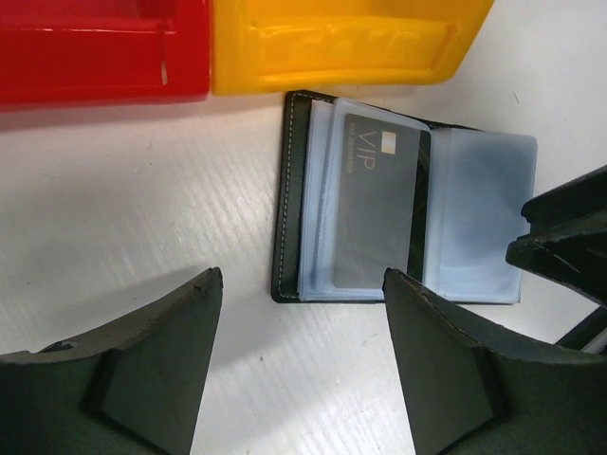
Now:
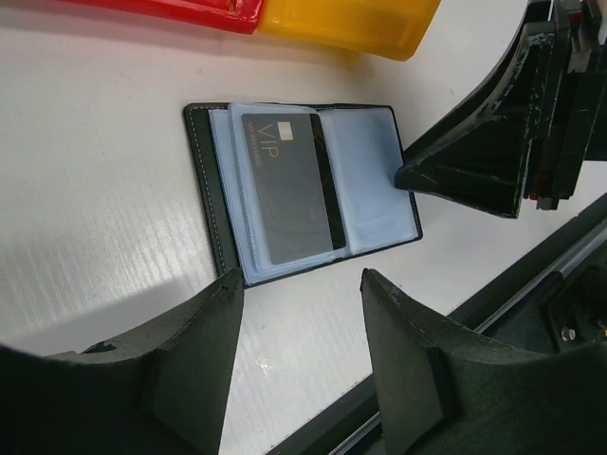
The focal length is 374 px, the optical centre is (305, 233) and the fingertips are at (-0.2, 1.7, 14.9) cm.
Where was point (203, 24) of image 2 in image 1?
[133, 103]
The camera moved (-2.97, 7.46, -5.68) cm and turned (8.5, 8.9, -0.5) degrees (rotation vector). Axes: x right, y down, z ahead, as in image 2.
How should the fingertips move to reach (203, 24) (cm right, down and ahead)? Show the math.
Same point in image 1: (133, 103)
Lens distortion: small
With the camera's turn undone = (133, 103) rotated by (-8.5, -8.9, 0.5) degrees = (67, 152)
Parallax in x = 67 - 203 = -136 px
Pixels from centre = 67 - 305 = -238 px
Depth = (focal length * move right - pixels from centre * move ahead) / parallax = (374 * (-2.97) - (-238) * (-5.68)) / (-136) = (-1110.78 - 1351.84) / (-136) = -2462.62 / (-136) = 18.1 cm
Right of the camera ≈ -5.0 cm
Down from the camera ≈ -10.3 cm
From the fingertips = (right, down, depth) - fingertips = (-5.0, -10.3, 18.1) - (-0.2, 1.7, 14.9) = (-4.8, -12.0, 3.2) cm
Would the fingertips close on that exact spot? no
